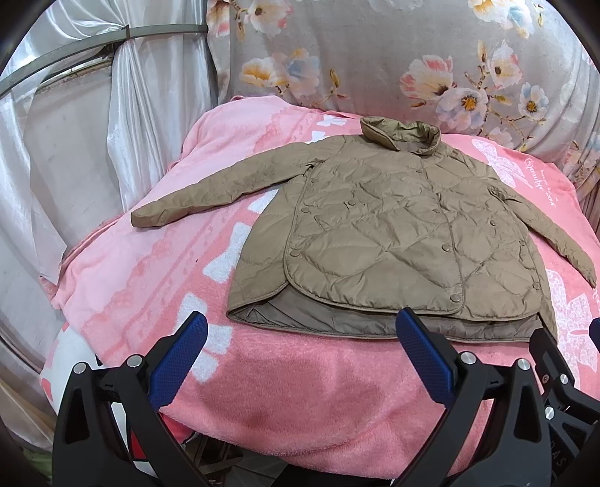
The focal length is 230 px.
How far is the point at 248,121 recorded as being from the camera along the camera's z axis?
607 millimetres

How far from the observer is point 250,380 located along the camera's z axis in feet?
0.669

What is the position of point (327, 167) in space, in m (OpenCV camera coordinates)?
(0.057, -0.153, 0.445)

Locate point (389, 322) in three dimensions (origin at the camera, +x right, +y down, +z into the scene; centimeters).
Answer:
(9.2, 8.1, 21.3)

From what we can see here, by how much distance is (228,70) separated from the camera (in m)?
0.595

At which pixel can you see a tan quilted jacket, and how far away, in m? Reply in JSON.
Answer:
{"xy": [394, 232], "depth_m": 0.297}

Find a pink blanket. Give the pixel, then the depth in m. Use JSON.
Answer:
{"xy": [158, 270], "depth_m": 0.314}

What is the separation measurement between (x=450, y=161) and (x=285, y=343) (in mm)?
535

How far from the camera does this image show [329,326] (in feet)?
0.734

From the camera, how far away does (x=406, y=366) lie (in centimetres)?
19.6

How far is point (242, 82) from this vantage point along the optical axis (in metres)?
0.679

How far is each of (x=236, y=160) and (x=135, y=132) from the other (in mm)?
285

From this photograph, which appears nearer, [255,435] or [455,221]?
[255,435]

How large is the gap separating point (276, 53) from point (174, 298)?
78.8cm

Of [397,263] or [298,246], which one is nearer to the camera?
[397,263]

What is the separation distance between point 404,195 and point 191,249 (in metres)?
0.361

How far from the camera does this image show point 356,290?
0.770 feet

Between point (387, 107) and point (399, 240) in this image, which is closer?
point (399, 240)

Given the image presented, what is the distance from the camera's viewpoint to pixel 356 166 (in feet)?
1.458
